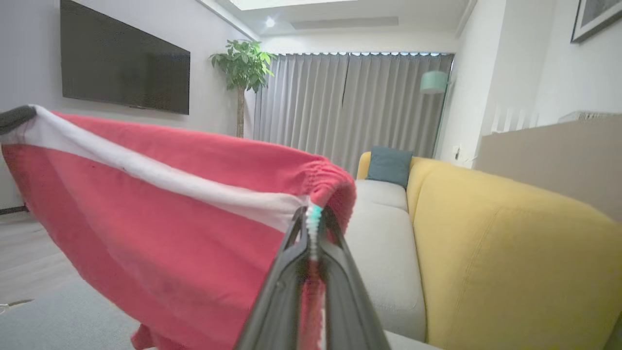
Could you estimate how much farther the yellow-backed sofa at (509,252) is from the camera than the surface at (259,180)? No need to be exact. 0.3 m
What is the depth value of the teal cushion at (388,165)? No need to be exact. 2.8 m
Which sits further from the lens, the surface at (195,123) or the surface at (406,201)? The surface at (195,123)
